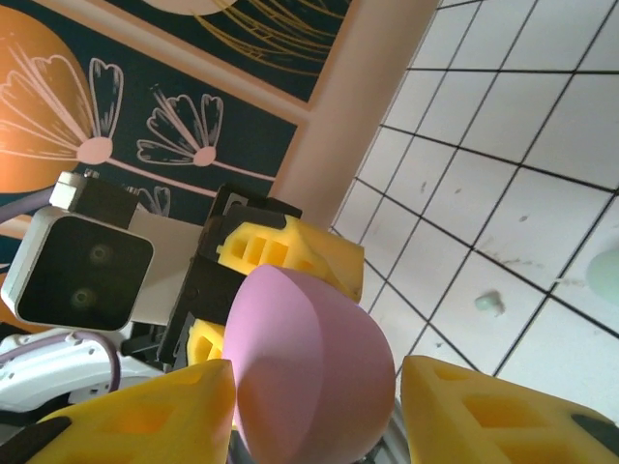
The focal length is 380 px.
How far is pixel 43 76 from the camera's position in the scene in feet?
1.810

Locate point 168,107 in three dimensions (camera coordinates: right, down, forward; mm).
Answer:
(-229, -210, 621)

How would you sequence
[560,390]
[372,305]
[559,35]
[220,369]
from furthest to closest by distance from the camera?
[372,305] → [559,35] → [560,390] → [220,369]

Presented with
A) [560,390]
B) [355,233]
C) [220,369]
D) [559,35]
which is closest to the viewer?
[220,369]

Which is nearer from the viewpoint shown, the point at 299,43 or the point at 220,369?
the point at 220,369

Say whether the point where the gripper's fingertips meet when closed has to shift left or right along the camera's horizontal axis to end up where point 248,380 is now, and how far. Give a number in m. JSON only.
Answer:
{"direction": "left", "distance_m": 0.017}

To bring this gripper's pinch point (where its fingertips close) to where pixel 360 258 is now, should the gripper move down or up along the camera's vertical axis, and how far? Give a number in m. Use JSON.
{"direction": "up", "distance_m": 0.026}

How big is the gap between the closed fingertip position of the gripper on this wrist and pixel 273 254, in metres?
0.055

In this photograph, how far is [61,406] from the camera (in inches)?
14.72

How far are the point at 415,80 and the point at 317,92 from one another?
0.173 meters

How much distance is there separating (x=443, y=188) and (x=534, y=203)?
0.129 m

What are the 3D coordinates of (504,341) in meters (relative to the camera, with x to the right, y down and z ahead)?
(0.185, 0.100, 0.360)

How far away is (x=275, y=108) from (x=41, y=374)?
0.519 m

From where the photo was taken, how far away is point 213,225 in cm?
17.2

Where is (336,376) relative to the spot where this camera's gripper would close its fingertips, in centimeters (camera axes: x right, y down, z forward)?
(0.3, -0.5, -1.4)

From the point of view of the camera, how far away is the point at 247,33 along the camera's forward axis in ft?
2.034

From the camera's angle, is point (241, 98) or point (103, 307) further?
point (241, 98)

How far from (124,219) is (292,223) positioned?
7.7cm

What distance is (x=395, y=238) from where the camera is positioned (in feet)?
1.787

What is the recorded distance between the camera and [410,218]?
0.527 m

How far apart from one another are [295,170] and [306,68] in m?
0.181

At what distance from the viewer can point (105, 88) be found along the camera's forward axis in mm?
583

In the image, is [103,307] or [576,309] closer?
[103,307]

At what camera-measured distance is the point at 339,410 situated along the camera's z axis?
7.8cm

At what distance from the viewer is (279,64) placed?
0.651m

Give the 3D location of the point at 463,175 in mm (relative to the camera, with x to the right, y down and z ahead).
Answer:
(189, -74, 465)

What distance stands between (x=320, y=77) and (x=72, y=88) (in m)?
0.397
